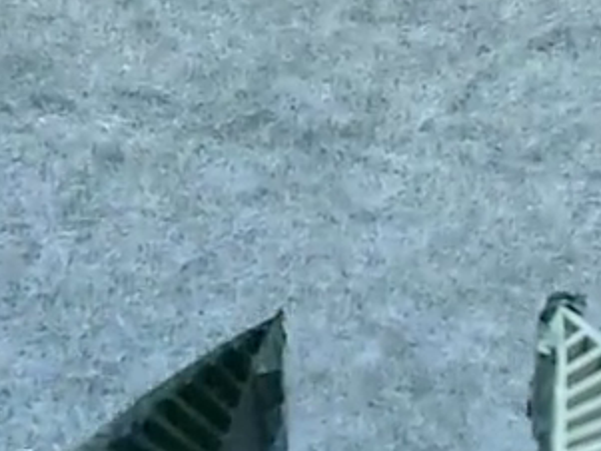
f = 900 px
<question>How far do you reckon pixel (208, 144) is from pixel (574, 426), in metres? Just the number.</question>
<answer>0.126</answer>
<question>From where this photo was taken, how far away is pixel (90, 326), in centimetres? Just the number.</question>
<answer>20.0</answer>
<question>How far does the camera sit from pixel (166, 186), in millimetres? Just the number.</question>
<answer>208</answer>
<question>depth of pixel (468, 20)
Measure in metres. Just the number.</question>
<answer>0.211</answer>
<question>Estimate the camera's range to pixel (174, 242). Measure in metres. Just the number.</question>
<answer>0.203</answer>
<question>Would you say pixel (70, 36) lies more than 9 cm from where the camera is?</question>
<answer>Yep.</answer>
